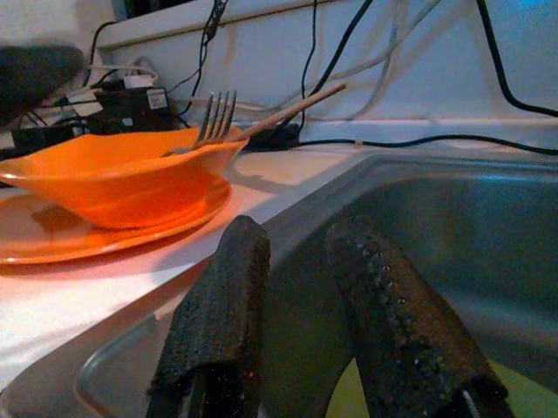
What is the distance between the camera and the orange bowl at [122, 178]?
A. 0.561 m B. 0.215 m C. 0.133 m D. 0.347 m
B

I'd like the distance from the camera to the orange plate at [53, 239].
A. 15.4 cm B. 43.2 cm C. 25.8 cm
C

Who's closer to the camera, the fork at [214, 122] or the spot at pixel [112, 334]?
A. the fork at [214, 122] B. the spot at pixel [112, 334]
B

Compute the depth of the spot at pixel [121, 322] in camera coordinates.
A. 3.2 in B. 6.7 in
B

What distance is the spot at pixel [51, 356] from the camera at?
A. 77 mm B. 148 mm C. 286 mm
B

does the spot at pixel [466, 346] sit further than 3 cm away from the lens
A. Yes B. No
A

